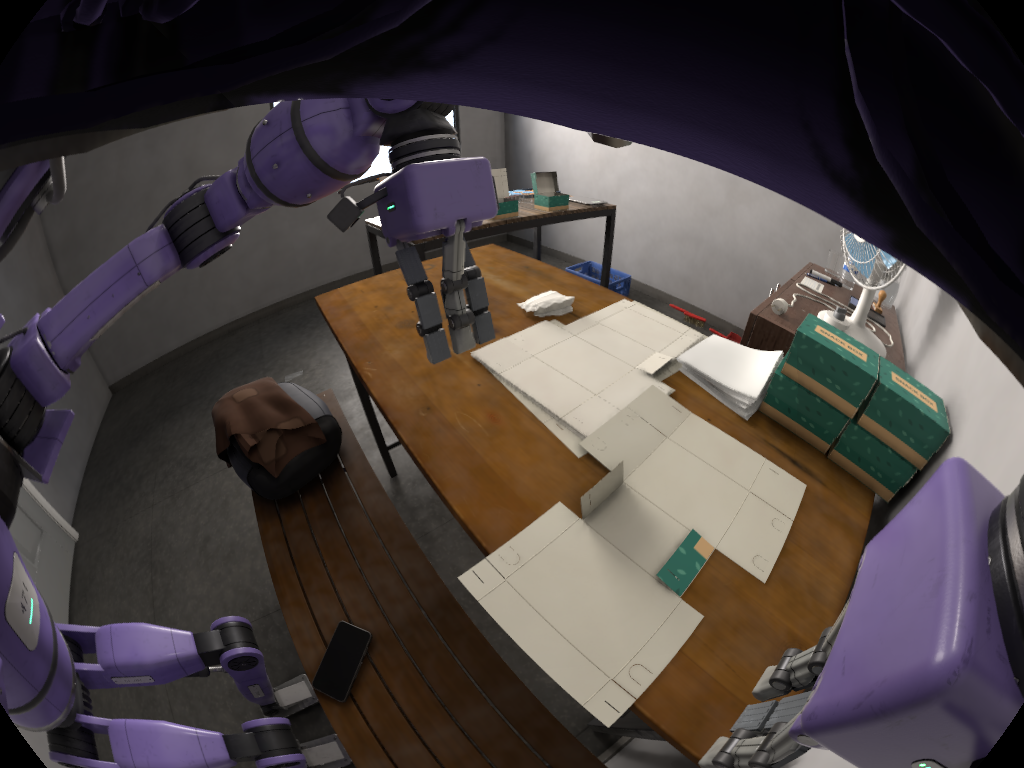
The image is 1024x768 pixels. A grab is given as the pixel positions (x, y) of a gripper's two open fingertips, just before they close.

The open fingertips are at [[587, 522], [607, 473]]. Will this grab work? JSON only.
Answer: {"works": false, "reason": "slips"}

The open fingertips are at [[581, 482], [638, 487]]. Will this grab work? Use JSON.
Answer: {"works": true}

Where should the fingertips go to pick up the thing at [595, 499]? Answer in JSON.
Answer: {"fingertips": [[580, 494], [618, 497]]}

